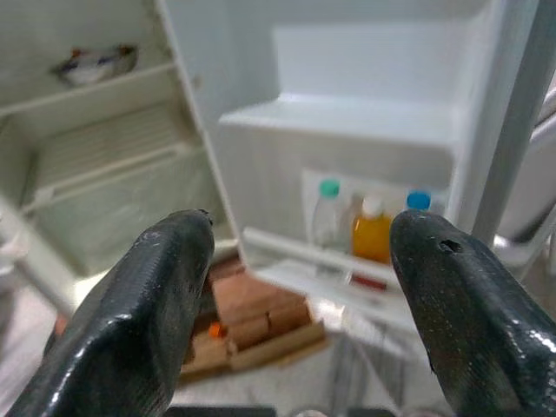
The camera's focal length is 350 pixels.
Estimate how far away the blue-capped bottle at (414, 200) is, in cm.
45.2
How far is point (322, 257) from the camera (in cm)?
57.5
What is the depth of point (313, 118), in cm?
45.0
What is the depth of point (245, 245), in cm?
66.6
